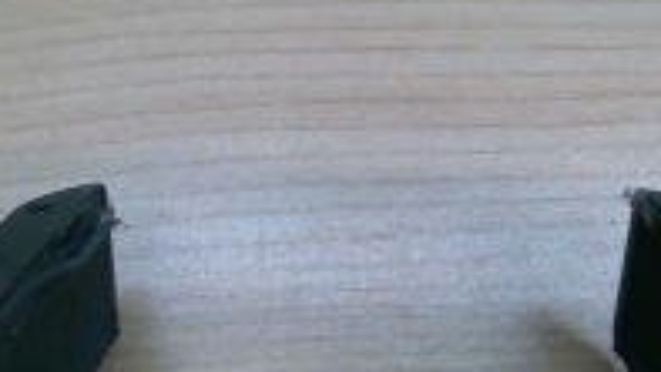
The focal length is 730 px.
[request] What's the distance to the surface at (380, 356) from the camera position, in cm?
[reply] The surface at (380, 356) sits about 10.5 cm away.
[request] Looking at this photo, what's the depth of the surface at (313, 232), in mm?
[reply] Roughly 113 mm from the viewpoint.
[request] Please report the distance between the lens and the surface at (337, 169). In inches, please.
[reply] 4.7 in or so.
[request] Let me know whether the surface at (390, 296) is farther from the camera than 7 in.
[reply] no
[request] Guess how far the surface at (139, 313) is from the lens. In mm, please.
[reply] About 105 mm.
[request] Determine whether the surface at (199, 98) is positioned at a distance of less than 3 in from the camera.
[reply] no
